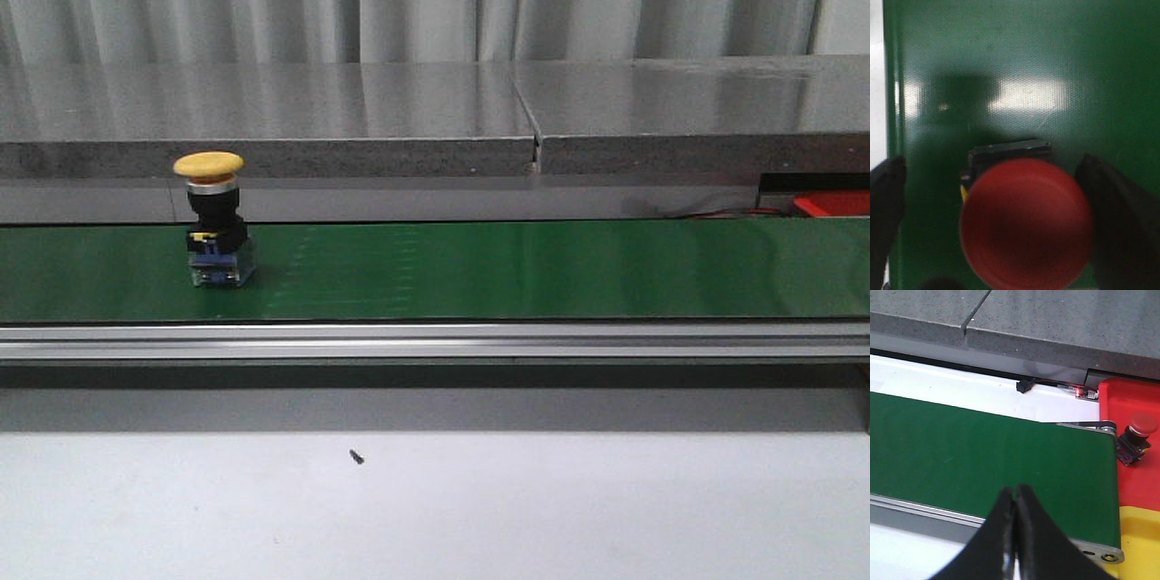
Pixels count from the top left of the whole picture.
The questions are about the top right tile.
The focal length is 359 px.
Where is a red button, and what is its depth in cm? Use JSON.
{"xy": [1027, 221], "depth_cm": 10.1}
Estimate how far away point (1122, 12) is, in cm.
17.9
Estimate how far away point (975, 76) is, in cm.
17.5
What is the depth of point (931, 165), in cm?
17.4
